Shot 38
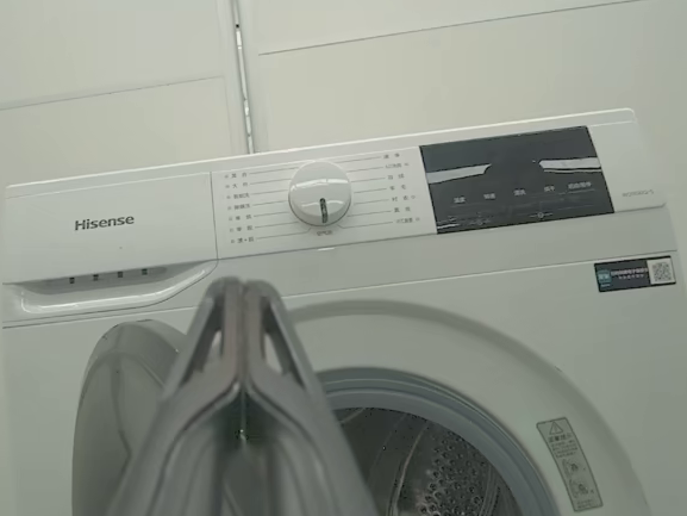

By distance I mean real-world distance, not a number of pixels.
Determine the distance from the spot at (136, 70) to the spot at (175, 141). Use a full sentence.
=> The Euclidean distance from the spot at (136, 70) to the spot at (175, 141) measures 0.143 metres.
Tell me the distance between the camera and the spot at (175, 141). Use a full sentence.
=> The spot at (175, 141) has a depth from the camera of 0.949 metres.
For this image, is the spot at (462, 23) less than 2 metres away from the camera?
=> Yes.
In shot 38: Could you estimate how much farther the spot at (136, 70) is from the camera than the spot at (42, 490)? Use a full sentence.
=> Seen from the camera, the spot at (136, 70) lies further off than the spot at (42, 490) by about 0.493 metres.
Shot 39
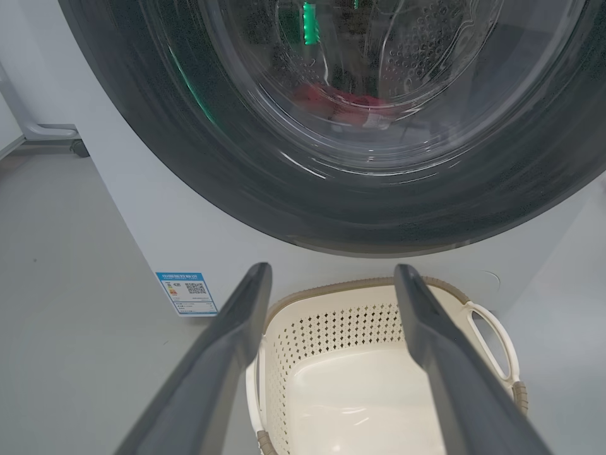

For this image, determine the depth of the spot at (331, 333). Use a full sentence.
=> Looking through the camera, the spot at (331, 333) is about 0.438 metres away.
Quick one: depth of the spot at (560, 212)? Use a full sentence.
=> The camera is separated from the spot at (560, 212) by 0.338 metres.
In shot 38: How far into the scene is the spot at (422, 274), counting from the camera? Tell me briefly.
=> The spot at (422, 274) is at a depth of 0.475 metres.
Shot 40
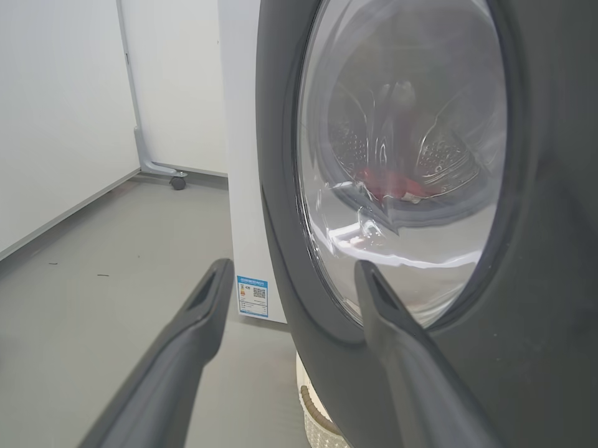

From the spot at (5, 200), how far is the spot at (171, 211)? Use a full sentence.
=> Taking depth into account, the spot at (5, 200) and the spot at (171, 211) are 0.432 metres apart.
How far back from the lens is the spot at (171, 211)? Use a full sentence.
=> The camera sees the spot at (171, 211) at a depth of 1.028 metres.
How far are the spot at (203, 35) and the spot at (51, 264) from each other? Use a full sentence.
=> From the spot at (203, 35) to the spot at (51, 264) it is 0.769 metres.
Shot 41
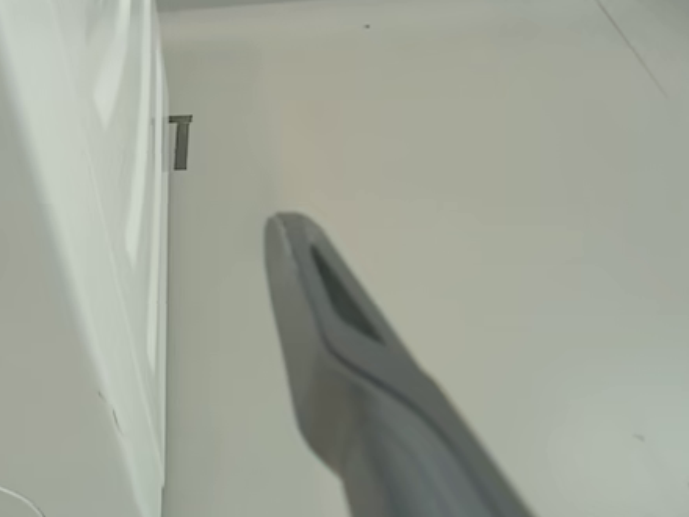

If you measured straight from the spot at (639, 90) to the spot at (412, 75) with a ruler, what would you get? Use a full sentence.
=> Taking depth into account, the spot at (639, 90) and the spot at (412, 75) are 0.187 metres apart.
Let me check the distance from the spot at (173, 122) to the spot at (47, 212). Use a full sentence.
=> The estimated distance from the spot at (47, 212) to the spot at (173, 122) is 0.495 metres.
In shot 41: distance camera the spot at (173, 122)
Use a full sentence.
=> Relative to the camera, the spot at (173, 122) sits at a depth of 0.698 metres.
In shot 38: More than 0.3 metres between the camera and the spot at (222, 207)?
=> Yes.
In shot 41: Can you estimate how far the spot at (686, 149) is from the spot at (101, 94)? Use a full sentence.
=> From the spot at (101, 94) to the spot at (686, 149) it is 0.550 metres.
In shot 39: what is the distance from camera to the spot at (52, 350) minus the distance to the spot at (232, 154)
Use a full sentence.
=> The difference in camera distance, the spot at (52, 350) minus the spot at (232, 154), is 0.221 metres.
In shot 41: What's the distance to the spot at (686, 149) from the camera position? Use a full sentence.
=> Seen from the camera, the spot at (686, 149) lies at a depth of 0.721 metres.
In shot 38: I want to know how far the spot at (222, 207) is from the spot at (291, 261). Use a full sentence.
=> From the spot at (222, 207) to the spot at (291, 261) it is 0.069 metres.
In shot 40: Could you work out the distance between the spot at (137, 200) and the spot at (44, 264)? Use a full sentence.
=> distance from the spot at (137, 200) to the spot at (44, 264) is roughly 0.364 metres
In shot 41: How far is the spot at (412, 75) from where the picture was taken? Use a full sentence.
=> In camera coordinates, the spot at (412, 75) has a depth of 0.769 metres.
